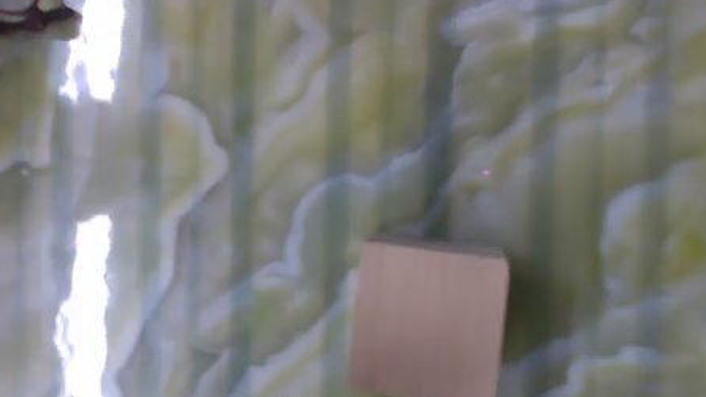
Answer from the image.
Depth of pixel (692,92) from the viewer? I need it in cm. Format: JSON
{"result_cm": 27.3}
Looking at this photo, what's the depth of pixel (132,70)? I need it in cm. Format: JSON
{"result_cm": 29.7}
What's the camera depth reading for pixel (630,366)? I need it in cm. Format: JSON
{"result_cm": 27.6}
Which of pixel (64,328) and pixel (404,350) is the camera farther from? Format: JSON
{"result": "pixel (64,328)"}
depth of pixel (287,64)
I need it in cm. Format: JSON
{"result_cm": 29.0}
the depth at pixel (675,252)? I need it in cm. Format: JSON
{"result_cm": 27.4}
